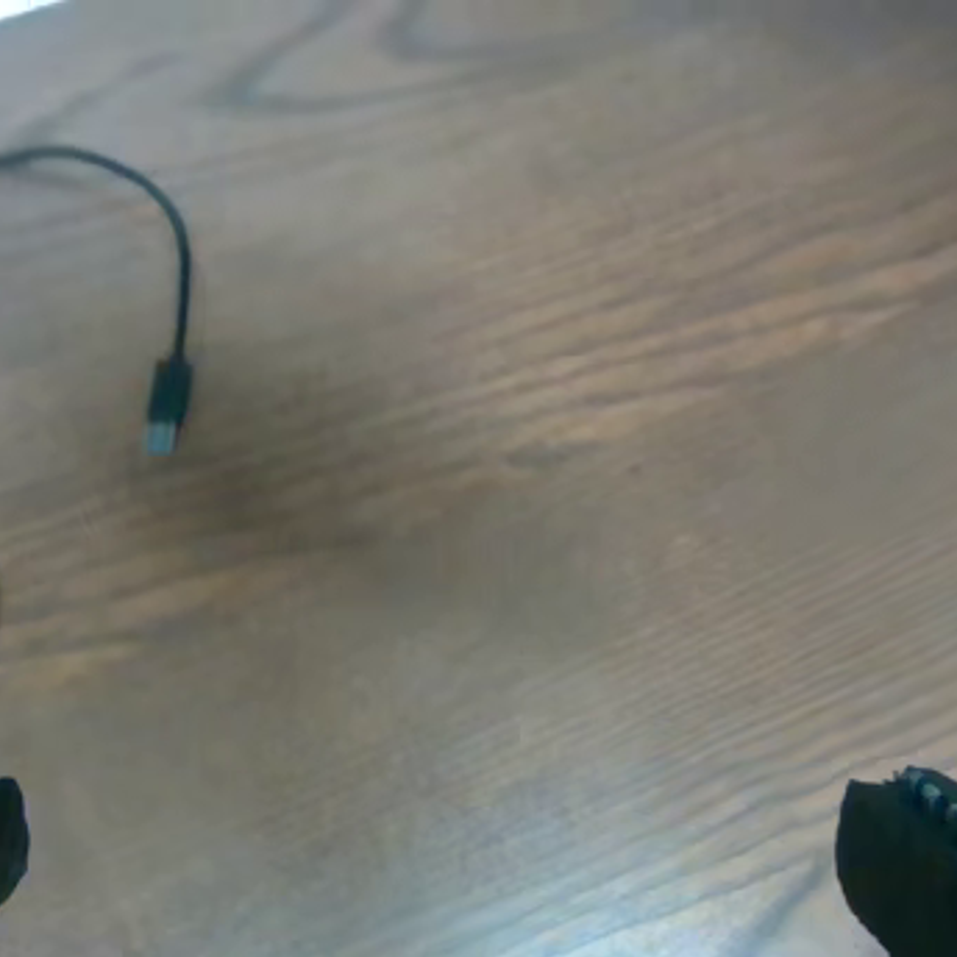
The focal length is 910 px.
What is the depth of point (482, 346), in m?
0.405
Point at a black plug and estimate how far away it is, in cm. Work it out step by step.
Position in the image: (168, 401)
Endpoints: (160, 455), (177, 354)
Size in pixels = sqrt((177 - 160)**2 + (455 - 354)**2) = 102 px
Real size ~ 4.6 cm
Depth = focal length * real size / size in pixels = 910 * 4.6 / 102 = 41.0 cm
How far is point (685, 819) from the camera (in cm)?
33.5
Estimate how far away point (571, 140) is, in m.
0.448
